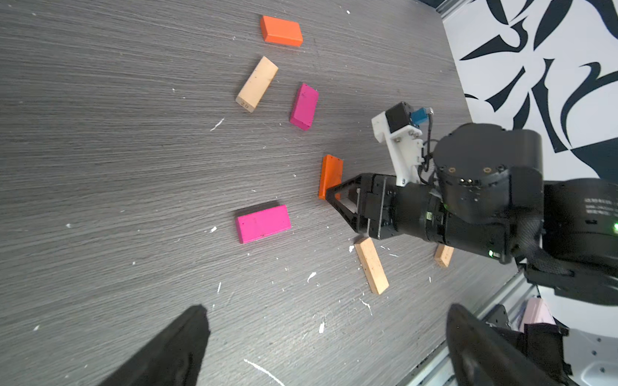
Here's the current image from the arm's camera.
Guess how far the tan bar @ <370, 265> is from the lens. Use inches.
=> around 14.2 inches
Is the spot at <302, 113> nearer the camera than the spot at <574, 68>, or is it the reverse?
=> the spot at <302, 113>
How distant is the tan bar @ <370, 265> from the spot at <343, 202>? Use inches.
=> around 3.7 inches
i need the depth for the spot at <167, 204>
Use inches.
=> around 10.3 inches
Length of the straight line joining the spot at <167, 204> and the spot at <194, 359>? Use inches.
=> around 8.0 inches
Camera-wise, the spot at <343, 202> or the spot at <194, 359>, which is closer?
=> the spot at <194, 359>
